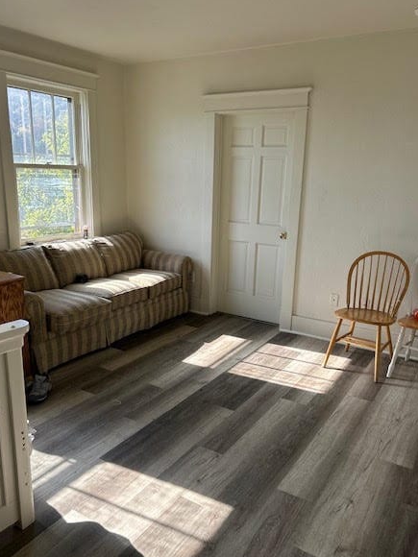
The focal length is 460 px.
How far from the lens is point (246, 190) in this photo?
4444mm

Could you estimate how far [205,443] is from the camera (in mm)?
2530

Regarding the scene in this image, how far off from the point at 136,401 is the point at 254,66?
300cm

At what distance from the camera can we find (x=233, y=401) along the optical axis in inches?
118

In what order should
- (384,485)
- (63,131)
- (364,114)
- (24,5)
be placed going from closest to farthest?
(384,485) → (24,5) → (364,114) → (63,131)

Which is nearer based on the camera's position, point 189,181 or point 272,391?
point 272,391

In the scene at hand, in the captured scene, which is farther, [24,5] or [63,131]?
[63,131]

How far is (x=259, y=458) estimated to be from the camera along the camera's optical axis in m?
2.41

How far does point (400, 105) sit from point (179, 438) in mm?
2899

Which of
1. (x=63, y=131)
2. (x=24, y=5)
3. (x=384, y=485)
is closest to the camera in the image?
(x=384, y=485)

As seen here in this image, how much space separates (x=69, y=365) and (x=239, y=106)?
106 inches

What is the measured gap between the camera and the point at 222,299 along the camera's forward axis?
15.8 feet

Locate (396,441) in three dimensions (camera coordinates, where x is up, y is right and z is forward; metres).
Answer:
(-0.93, 1.07, 2.60)

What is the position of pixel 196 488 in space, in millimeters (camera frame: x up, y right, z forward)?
(-1002, -60, 2168)

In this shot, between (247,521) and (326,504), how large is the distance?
15.4 inches

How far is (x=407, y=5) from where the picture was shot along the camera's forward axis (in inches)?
114

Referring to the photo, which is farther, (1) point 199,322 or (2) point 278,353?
(1) point 199,322

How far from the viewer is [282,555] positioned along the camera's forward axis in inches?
70.7

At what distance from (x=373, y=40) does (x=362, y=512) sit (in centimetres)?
325

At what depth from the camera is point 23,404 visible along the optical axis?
1784 millimetres

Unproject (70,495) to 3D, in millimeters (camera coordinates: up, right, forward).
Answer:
(-1004, -641, 2100)

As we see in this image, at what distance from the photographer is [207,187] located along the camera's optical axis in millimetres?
4492

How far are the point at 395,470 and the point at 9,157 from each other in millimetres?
3551
